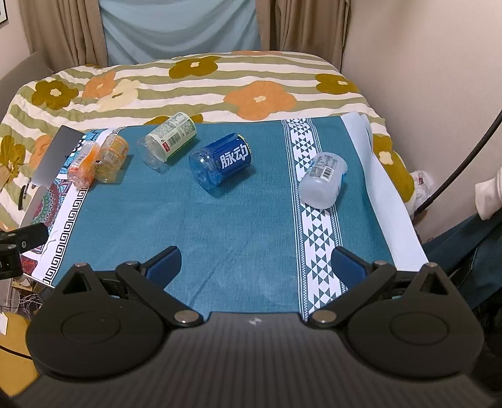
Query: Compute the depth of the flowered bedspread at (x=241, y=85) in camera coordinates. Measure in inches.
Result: I'd estimate 36.9in.
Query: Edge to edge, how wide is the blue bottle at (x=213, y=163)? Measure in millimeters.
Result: It's about 59mm across.
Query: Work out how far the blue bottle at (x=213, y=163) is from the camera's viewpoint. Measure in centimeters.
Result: I'd estimate 33.9cm.
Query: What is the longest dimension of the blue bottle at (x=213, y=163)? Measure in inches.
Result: About 4.0in, I think.
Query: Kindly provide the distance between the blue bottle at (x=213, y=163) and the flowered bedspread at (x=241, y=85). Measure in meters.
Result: Around 0.731m.
